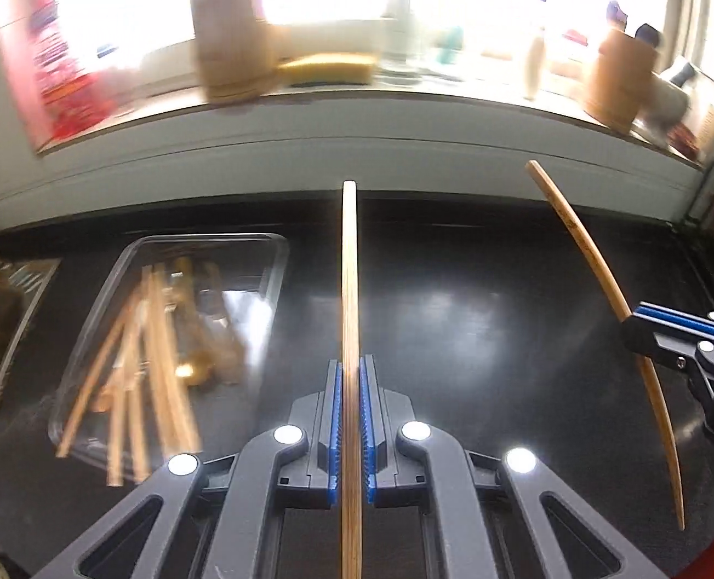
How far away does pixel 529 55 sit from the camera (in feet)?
0.92

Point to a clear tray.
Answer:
(257, 258)

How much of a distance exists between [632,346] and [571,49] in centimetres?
41.3

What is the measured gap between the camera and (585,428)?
255 mm

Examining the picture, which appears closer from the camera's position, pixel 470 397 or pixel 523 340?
pixel 470 397

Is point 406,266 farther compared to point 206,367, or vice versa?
point 406,266

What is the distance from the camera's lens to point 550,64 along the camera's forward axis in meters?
0.32

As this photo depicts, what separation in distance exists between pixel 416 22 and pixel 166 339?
0.44m

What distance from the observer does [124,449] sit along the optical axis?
22.7cm

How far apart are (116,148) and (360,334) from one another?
1.295ft

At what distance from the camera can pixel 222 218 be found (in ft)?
1.38

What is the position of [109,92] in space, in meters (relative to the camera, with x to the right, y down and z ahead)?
(-0.342, -0.275, 0.312)

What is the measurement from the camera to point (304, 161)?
1.237 ft

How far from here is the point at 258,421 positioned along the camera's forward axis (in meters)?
0.27

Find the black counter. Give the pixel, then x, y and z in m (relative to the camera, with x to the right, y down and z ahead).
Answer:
(482,324), at (0.132, 0.037, 0.336)

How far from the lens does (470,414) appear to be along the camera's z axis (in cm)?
27.4

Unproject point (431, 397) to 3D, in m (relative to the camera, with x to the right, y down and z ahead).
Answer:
(0.067, 0.096, 0.287)

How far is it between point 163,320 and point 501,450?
13.88 inches

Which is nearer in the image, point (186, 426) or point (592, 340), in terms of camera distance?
point (186, 426)
